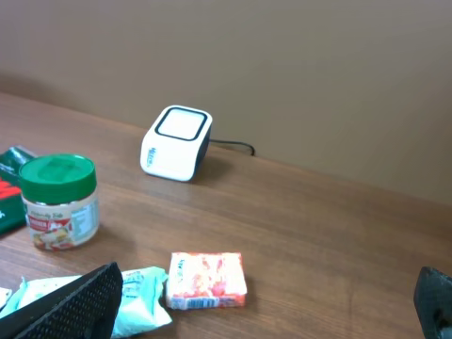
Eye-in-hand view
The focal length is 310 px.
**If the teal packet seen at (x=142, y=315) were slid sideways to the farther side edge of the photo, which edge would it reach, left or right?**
right

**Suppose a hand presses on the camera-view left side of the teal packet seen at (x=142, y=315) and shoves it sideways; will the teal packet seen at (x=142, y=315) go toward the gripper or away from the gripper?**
toward the gripper

